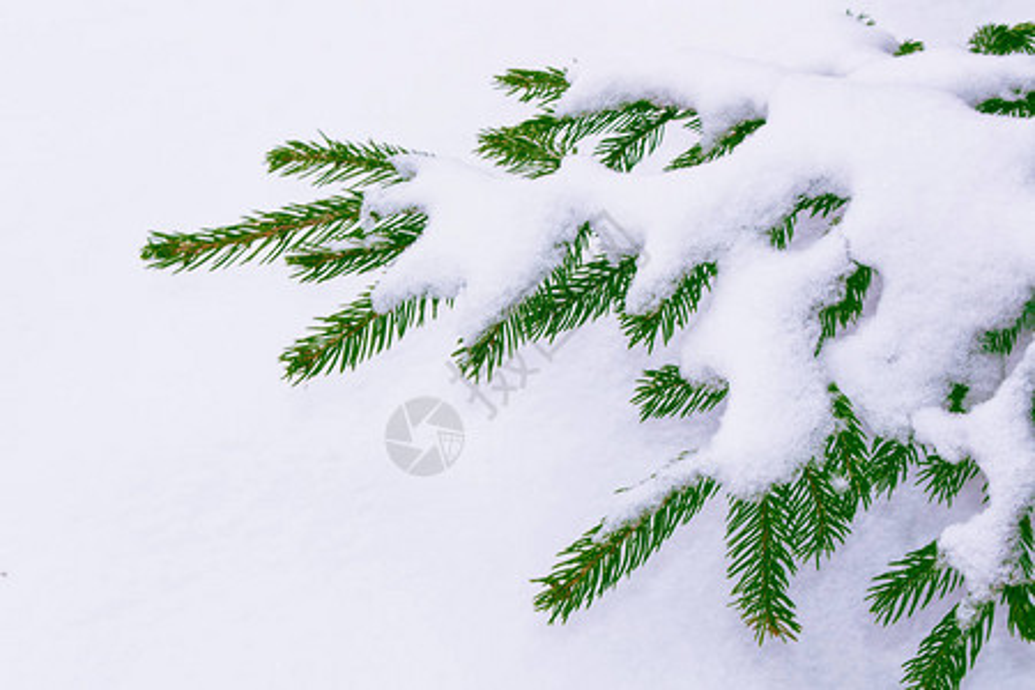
Prompt: What depth would a depth sensor at the camera report for pixel (x=693, y=523) in millimetres?
Response: 787 millimeters

Prompt: how far between pixel (x=615, y=550) and the fir tree twig seen at (x=617, y=550)
Measure in millimetres.
Response: 2 millimeters

Prompt: Report the point-to-point distance between pixel (x=693, y=523) and pixel (x=530, y=281). Measure in millimetres.
Response: 289 millimeters

Prompt: Estimate the distance from the camera to the fir tree twig seen at (x=617, y=550). Measure in millimetres.
Response: 573 millimeters

Prompt: Does pixel (x=530, y=281) lie beyond 1200 millimeters of the camera? Return a boolean.
Response: false

Prompt: From the camera, how far is pixel (x=879, y=242) in millimetres?
Response: 551 millimeters

